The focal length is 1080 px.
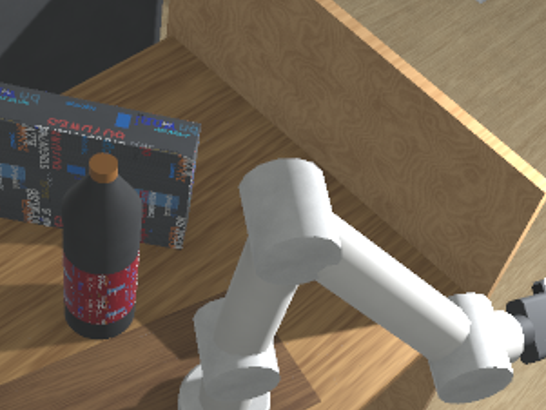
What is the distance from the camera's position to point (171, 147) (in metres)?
1.397

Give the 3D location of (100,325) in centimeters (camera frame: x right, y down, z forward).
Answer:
(-21.5, 15.4, 142.6)

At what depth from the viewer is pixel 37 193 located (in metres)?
1.491

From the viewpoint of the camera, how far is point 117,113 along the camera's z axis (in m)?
1.417

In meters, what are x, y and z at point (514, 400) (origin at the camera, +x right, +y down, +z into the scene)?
(0.565, 0.461, 2.492)

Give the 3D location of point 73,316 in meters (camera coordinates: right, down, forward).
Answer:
(-0.248, 0.143, 1.429)

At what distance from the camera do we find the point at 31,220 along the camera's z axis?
60.70 inches

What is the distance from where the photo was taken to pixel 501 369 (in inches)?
44.98

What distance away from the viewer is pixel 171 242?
1542 mm

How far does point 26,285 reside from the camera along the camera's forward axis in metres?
1.489

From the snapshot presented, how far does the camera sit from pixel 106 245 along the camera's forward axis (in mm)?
1284

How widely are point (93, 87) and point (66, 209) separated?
1.534ft

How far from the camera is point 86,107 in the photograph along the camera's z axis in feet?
4.643
